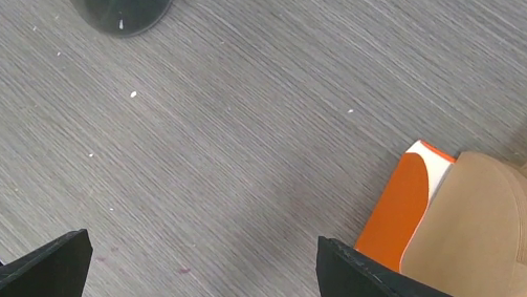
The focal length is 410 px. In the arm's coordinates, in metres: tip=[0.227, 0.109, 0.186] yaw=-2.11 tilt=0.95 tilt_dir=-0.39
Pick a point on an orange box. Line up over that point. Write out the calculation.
Orange box: at (396, 217)
Where the gripper would land: (249, 233)
Gap right in the picture: about 0.093 m
Gap up in the picture: about 0.012 m
Picture right, in the arm's axes = (cos(yaw), sin(yaw)) = (cos(-2.11), sin(-2.11)) = (-0.513, -0.858)
Picture up, in the arm's axes = (-sin(yaw), cos(yaw)) = (0.858, -0.513)
Move = gap right * picture right + gap up * picture up = 0.093 * (-0.513, -0.858) + 0.012 * (0.858, -0.513) = (-0.037, -0.086) m
New position = tip + move = (0.227, 0.109) + (-0.037, -0.086) = (0.190, 0.023) m
Length of the move = sqrt((-0.037)^2 + (-0.086)^2) = 0.094 m
Lined up before the move (within 0.02 m)? 0.094 >= 0.02, so no
